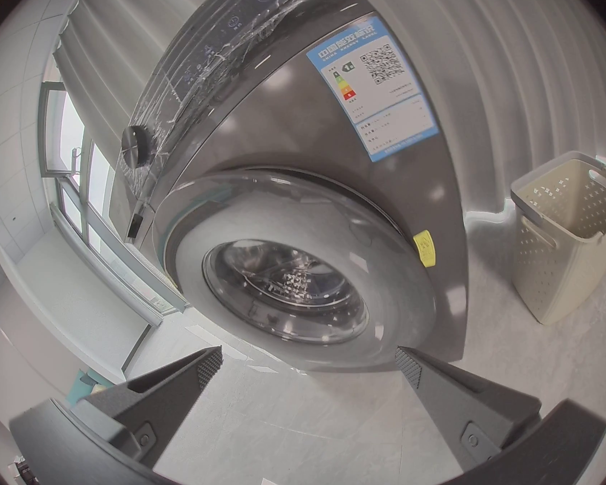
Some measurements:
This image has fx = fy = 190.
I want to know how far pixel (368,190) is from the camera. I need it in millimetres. 175
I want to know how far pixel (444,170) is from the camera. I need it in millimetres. 142
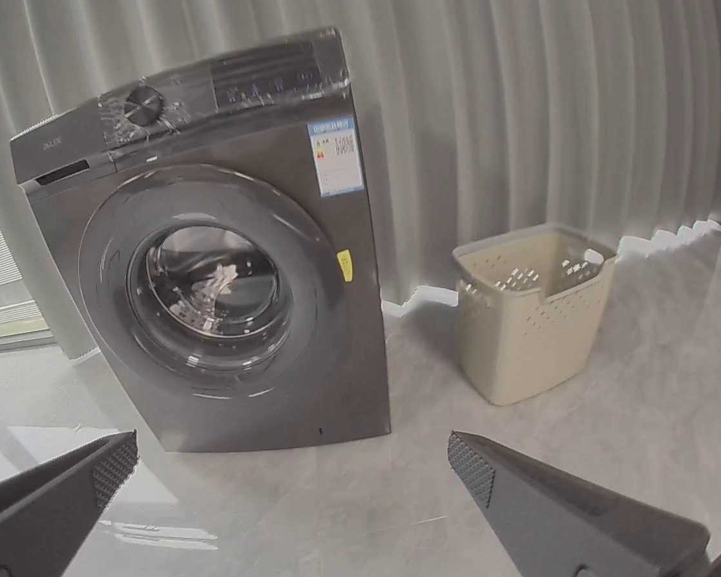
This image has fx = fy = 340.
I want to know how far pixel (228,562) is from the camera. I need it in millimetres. 527
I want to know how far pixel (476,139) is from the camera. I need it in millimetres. 1048
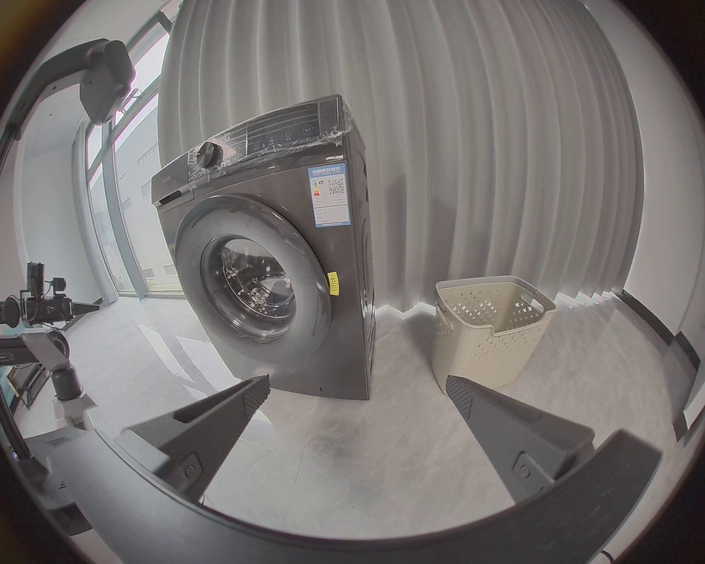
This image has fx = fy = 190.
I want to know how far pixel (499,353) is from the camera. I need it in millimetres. 457
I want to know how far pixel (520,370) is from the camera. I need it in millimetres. 512
